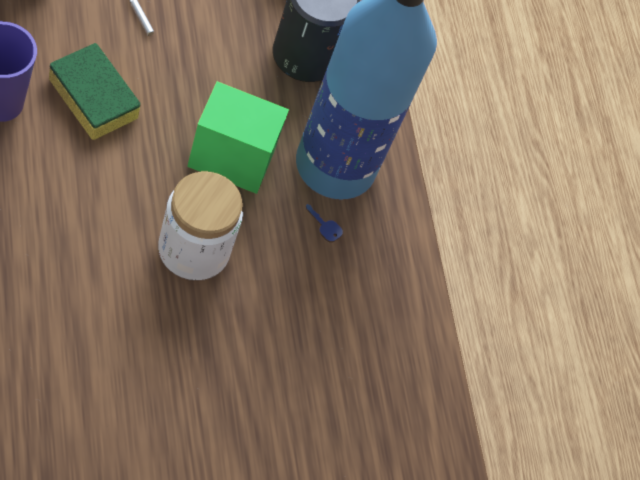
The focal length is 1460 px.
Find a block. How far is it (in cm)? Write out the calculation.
Pixel: (237, 136)
Opposite edges: (198, 122), (273, 152)
Size in the image = √((273 - 198)² + (152 - 122)²) = 81 px
Real size ≈ 7.9 cm
Distance from the camera = focal length × real size / size in the image = 1460 × 7.9 / 81 = 142.4 cm
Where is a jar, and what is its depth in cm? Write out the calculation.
Pixel: (200, 225)
Opposite edges: (164, 216), (236, 234)
Size in the image = √((236 - 164)² + (234 - 216)²) = 74 px
Real size ≈ 7.1 cm
Distance from the camera = focal length × real size / size in the image = 1460 × 7.1 / 74 = 140.1 cm
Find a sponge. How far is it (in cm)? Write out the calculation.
Pixel: (94, 91)
Opposite edges: (69, 55), (120, 126)
Size in the image = √((120 - 69)² + (126 - 55)²) = 87 px
Real size ≈ 9.0 cm
Distance from the camera = focal length × real size / size in the image = 1460 × 9.0 / 87 = 151.0 cm
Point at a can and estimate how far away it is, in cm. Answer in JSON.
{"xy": [309, 36], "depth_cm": 150.9}
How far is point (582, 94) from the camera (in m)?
2.61
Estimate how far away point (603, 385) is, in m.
2.34
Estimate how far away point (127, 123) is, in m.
1.51
